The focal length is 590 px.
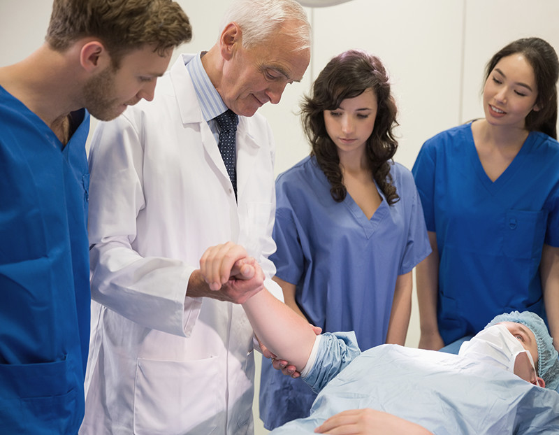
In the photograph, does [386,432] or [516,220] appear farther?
[516,220]

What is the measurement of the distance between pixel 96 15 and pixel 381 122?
1153 millimetres

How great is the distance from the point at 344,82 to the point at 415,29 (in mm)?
1469

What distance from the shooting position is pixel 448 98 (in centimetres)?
310

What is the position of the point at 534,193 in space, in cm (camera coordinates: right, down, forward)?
(85, -8, 197)

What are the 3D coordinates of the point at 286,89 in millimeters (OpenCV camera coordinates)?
(38, -656, 3027)

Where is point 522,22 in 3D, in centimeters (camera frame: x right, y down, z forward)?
(121, -97, 294)

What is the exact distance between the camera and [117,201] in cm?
123

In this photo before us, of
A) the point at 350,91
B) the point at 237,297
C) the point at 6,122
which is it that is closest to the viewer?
the point at 6,122

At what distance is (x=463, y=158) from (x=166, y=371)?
52.1 inches

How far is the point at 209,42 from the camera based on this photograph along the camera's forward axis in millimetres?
2869

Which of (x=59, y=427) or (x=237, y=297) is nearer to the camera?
(x=59, y=427)

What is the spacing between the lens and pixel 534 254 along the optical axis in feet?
6.51

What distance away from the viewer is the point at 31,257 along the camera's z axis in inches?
38.1

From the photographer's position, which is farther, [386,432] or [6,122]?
[386,432]

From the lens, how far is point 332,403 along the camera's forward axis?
4.32ft

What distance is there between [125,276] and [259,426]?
6.26 feet

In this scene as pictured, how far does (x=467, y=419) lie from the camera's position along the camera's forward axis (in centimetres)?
131

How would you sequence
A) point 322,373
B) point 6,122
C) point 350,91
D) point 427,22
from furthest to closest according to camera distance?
point 427,22 > point 350,91 > point 322,373 > point 6,122

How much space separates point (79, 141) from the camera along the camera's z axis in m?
1.10

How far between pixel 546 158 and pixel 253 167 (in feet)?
3.57

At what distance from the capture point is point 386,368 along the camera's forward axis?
1.45 meters

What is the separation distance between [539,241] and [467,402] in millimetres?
841
